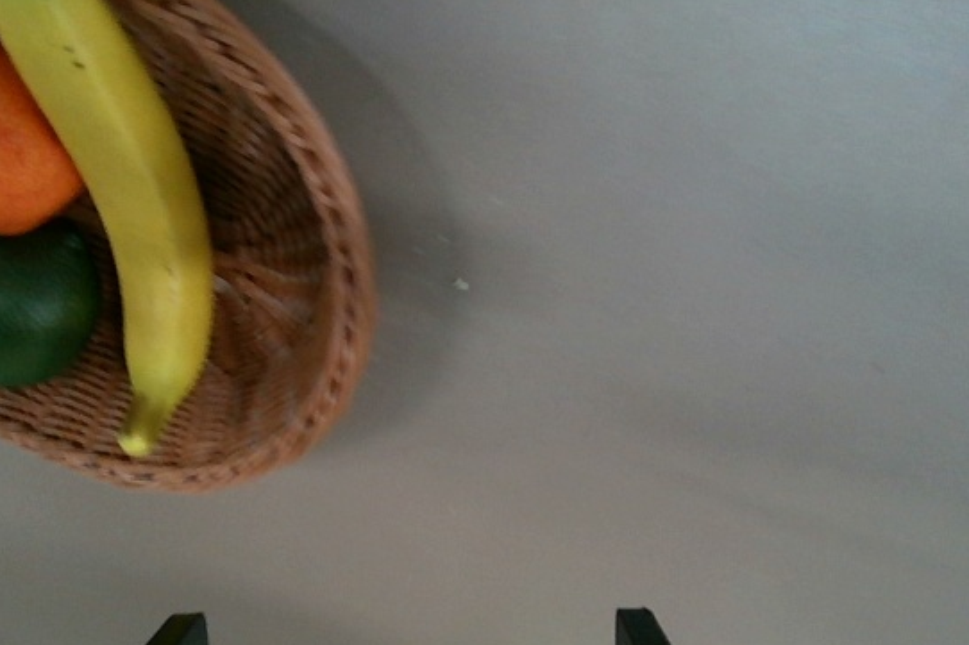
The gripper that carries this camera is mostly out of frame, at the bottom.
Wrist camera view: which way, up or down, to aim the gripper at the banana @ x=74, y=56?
up

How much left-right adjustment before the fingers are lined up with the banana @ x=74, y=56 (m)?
left 0.122

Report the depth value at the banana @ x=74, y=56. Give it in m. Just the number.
0.238

